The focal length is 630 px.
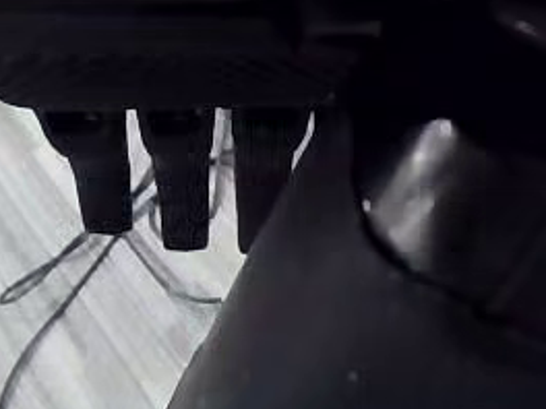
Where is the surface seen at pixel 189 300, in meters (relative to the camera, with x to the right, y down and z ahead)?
(-0.089, 0.102, 0.656)

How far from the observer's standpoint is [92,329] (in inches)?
26.42

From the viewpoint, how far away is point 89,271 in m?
0.706

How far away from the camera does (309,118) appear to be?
0.096 m

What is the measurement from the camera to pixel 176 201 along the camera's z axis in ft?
0.521

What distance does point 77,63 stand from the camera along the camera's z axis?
0.066 metres

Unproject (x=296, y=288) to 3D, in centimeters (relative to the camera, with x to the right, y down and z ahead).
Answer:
(0.2, 0.9, 6.5)

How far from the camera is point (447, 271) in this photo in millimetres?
54

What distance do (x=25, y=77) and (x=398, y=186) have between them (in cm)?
4.5

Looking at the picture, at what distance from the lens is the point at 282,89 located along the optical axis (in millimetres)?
70

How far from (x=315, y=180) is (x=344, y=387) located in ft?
0.072

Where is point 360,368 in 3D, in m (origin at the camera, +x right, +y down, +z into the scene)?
(0.009, 0.017, 0.063)

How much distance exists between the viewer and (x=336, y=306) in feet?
0.203

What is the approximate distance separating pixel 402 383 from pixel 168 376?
0.593 m

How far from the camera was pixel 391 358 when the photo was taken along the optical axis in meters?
0.061
